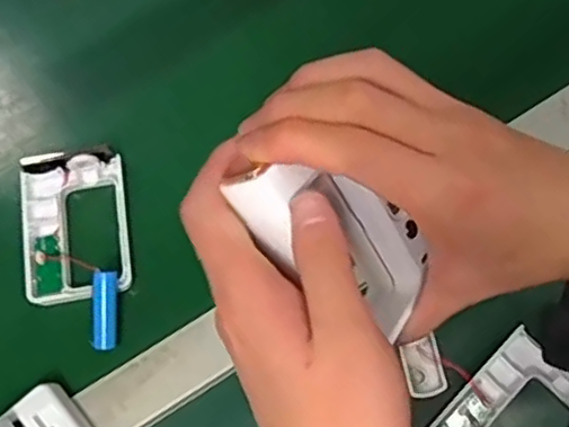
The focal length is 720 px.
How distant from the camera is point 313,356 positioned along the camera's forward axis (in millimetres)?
233

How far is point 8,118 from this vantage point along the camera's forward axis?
53.7 centimetres

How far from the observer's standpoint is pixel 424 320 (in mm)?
293

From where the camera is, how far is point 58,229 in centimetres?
49.9

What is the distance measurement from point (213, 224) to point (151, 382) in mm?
225

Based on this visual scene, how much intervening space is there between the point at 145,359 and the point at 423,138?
268 millimetres

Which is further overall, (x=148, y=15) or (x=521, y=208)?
(x=148, y=15)

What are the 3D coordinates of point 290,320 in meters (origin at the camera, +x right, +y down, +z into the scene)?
(0.002, 0.036, 0.239)

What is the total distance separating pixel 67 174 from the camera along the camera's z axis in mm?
507

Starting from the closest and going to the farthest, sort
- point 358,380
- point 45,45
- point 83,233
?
point 358,380
point 83,233
point 45,45

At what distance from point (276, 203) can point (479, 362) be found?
0.23m

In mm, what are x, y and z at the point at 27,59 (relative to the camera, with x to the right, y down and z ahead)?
(-187, -113, 548)

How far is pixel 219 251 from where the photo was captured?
25.6cm

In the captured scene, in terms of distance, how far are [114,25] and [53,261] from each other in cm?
19.1

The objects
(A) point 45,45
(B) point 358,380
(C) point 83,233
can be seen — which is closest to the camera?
(B) point 358,380

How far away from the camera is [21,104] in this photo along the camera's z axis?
1.761 ft

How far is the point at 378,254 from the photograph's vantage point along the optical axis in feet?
1.01

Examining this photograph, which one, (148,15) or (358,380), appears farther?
(148,15)

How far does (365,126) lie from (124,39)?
35.0 centimetres

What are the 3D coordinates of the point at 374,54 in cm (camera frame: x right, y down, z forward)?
(3.5, -6.1, 27.3)

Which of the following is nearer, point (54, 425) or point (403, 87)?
point (403, 87)

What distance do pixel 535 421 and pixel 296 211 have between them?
0.863ft

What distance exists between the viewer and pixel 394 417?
0.24 m
